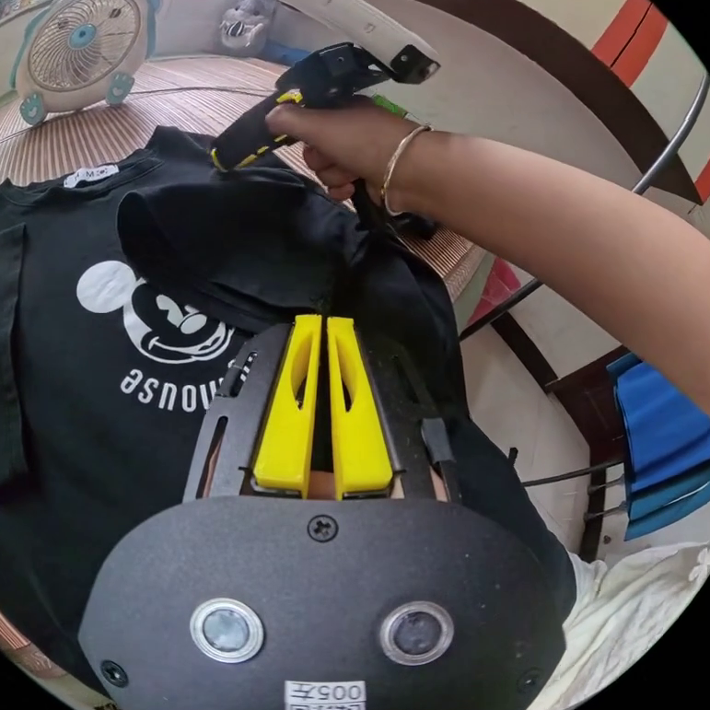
| distance from camera to point (150, 306) (centimeters) | 15.7 |
| which farther point (203, 140) vs point (510, 313) | point (510, 313) |
| point (358, 428) distance from lens (centimeters) | 7.9 |
| point (129, 424) to point (510, 313) dist (centimeters) | 174.8 |
| point (129, 424) z distance from camera (centimeters) | 12.4 |
| point (237, 509)/point (177, 441) farther from lens | point (177, 441) |
| Euclidean point (237, 509)–point (203, 140) (centimeters) | 40.3 |
| straight-line distance point (358, 428) to point (177, 441) (centimeters) | 13.3 |
